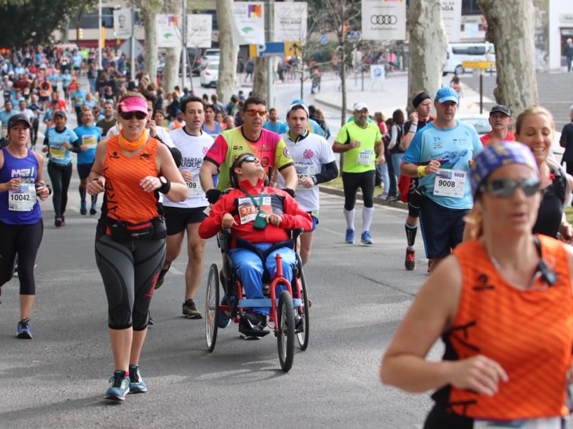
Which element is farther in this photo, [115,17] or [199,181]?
[115,17]

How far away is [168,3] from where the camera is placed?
6303 cm

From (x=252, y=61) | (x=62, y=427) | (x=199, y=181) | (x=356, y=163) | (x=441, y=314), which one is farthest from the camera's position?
(x=252, y=61)

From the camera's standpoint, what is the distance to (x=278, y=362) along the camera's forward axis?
8752mm

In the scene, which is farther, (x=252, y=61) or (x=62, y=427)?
(x=252, y=61)

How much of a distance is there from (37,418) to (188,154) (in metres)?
4.31

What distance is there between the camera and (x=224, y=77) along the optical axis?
44.9 metres

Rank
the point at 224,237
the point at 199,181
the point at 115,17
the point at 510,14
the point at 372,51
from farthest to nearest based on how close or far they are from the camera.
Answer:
the point at 115,17 > the point at 372,51 > the point at 510,14 > the point at 199,181 > the point at 224,237

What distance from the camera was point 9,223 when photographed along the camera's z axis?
9841mm

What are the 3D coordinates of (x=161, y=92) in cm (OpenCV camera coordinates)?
(-476, -466, 4524)

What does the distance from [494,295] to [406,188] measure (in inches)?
284

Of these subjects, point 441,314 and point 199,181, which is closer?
point 441,314

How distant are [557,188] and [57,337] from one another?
4629 mm

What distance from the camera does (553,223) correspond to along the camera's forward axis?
283 inches

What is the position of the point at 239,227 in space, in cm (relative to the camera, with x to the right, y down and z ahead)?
(-35, 10, 890)

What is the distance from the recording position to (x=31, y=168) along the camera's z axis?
10.1m

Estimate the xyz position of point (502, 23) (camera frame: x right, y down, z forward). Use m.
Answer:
(3.78, -3.34, 20.80)

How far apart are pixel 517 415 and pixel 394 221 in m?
16.6

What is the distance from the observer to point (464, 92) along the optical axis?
2453 inches

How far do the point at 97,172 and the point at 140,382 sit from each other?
1429 mm

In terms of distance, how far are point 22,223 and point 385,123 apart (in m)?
17.3

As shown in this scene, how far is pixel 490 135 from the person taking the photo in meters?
9.59

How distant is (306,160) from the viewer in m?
12.6
